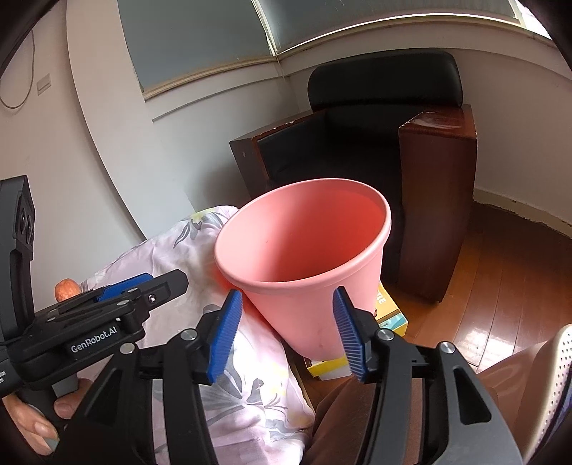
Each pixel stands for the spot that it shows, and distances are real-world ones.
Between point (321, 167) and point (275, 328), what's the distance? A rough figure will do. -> About 68 cm
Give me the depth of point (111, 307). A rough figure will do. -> About 7 cm
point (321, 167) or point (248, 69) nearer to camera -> Point (321, 167)
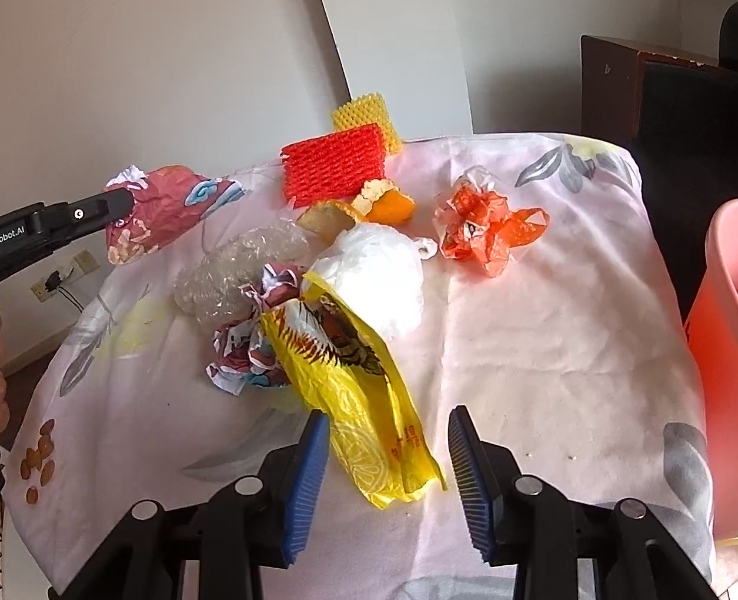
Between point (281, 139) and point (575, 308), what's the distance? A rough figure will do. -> About 90 cm
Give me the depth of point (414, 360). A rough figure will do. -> About 18 cm
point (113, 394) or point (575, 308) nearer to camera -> Point (575, 308)
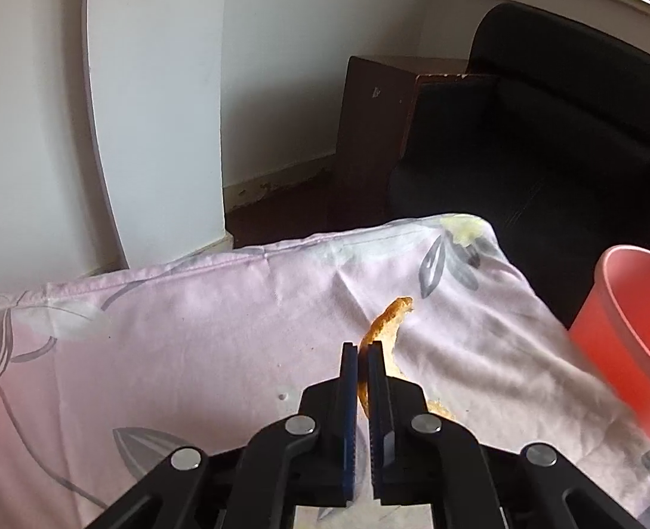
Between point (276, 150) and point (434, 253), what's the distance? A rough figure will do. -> About 101 cm
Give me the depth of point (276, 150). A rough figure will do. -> About 119 cm
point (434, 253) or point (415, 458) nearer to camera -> Point (415, 458)
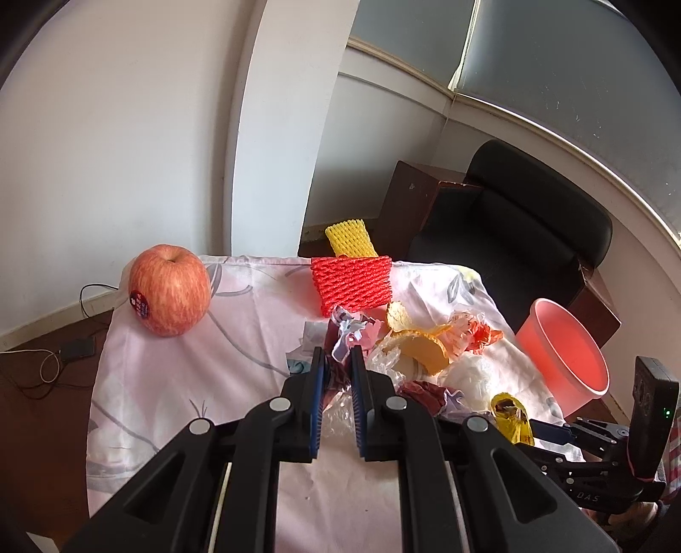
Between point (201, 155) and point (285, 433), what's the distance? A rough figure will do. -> About 80 cm
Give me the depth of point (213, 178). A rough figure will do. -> About 69 cm
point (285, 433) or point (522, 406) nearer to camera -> Point (285, 433)
